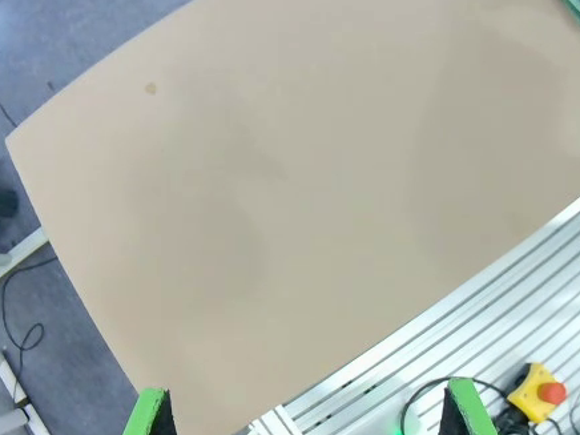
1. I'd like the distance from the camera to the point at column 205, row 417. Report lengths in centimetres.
Approximately 63.8 cm.
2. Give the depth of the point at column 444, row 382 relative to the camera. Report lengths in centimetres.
Approximately 75.9 cm.
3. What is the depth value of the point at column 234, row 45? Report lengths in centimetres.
Approximately 71.1 cm.
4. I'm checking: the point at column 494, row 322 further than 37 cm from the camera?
Yes.
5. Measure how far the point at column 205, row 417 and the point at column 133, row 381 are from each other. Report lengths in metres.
Approximately 0.118 m.
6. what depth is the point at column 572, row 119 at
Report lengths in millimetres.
Approximately 670 mm.
